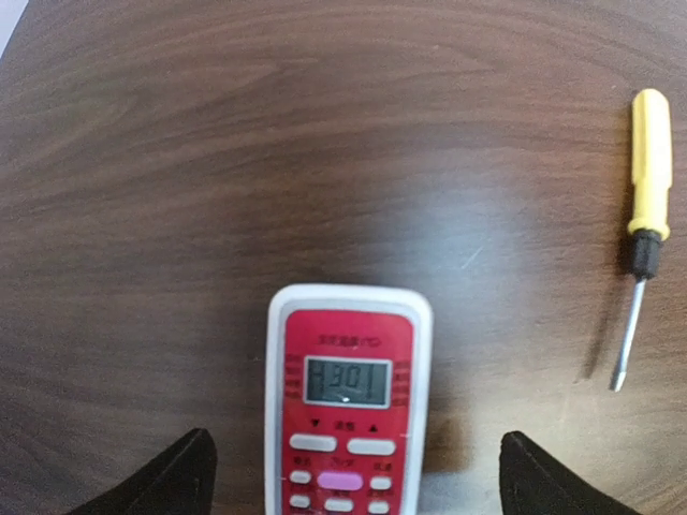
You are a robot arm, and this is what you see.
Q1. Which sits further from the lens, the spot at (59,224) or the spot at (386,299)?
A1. spot at (59,224)

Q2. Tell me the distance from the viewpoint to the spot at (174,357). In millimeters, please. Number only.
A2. 130

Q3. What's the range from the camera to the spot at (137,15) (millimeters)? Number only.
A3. 156

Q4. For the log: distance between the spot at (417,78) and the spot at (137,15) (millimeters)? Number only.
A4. 175

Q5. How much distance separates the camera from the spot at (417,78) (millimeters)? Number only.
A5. 141

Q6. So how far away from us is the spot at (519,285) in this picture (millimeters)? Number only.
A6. 129

